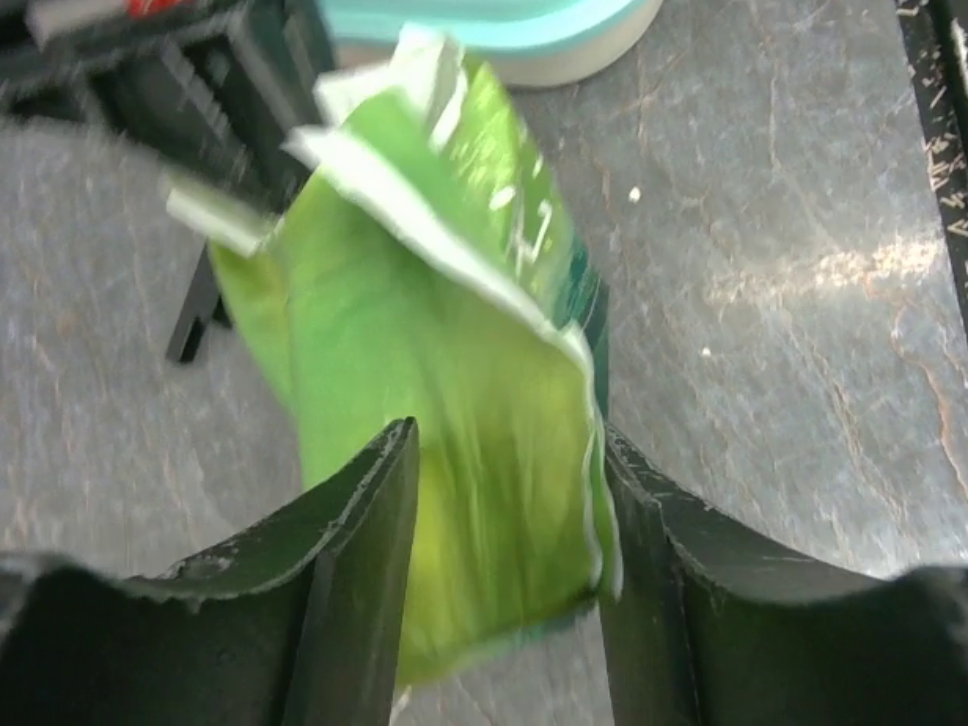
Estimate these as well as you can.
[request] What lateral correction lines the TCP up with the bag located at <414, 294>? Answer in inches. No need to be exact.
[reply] left by 1 in
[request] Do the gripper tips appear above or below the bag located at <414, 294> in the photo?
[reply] below
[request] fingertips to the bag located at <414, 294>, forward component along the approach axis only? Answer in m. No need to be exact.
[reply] 0.04 m
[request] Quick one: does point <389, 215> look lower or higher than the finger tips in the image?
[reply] higher
